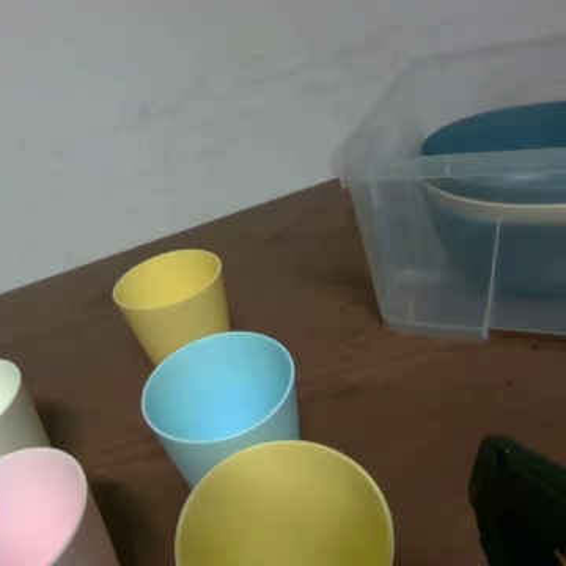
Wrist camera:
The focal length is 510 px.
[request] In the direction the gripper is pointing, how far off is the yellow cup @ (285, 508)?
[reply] 8.7 centimeters.
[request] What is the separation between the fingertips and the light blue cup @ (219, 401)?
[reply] 21.8 centimeters.
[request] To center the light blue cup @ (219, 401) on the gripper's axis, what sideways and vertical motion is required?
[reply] Right by 0.2 centimeters and down by 12.8 centimeters.
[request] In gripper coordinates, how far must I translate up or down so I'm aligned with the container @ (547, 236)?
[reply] Down by 3.2 centimeters.
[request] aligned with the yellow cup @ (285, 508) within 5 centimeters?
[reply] No.
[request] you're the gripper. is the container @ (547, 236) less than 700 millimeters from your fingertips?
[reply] Yes.
